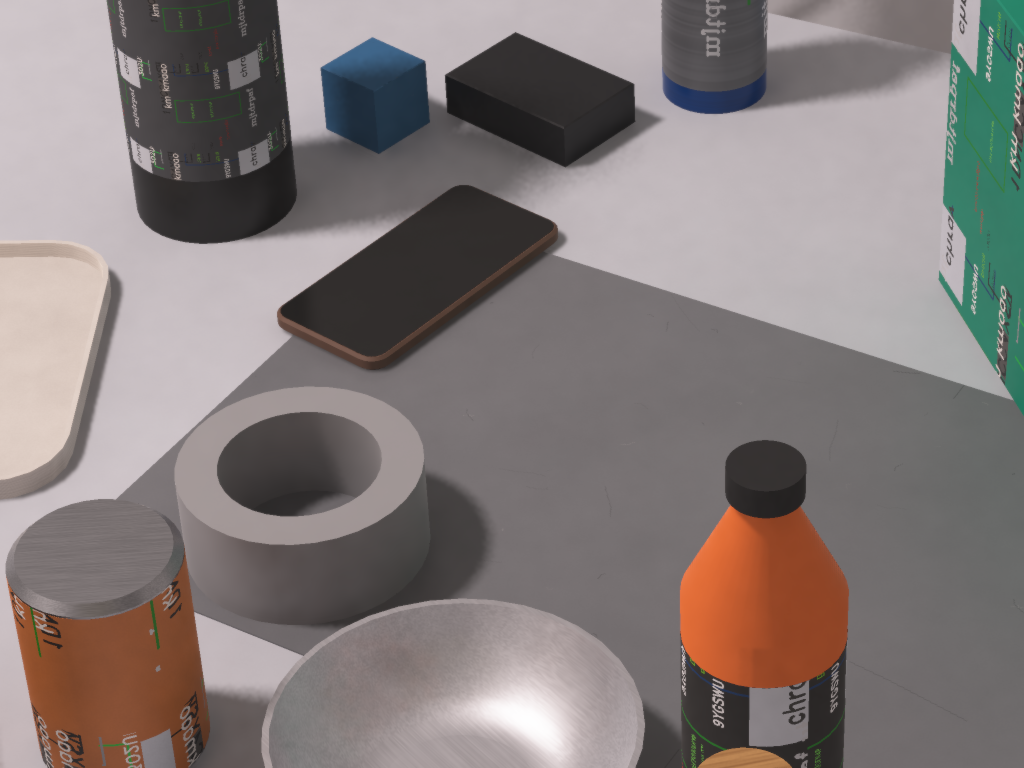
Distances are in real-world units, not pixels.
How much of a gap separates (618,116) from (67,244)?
12.37 inches

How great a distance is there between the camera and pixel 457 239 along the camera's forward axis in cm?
156.9

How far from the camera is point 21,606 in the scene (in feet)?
3.980

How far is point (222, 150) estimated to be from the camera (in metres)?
1.558

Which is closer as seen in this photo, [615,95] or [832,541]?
[832,541]

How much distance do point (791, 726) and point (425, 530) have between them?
0.931 feet

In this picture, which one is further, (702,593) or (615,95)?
(615,95)

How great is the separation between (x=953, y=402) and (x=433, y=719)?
1.084ft

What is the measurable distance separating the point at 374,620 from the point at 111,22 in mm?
412

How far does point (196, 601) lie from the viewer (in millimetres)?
1363

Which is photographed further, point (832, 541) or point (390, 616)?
point (832, 541)

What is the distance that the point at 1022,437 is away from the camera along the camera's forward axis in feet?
4.695

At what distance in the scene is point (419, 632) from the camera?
1294 mm

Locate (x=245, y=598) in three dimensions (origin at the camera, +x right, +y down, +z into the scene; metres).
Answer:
(-0.121, 0.097, 1.345)

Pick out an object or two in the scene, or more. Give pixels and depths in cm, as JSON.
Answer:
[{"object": "phone", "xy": [417, 276], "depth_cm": 154.4}, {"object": "can", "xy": [109, 638], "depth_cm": 120.8}]

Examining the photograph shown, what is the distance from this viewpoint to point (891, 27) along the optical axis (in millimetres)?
3127

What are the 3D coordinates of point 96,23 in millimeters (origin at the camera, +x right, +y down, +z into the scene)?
(-249, -216, 1781)

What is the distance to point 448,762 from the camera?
126.8 centimetres
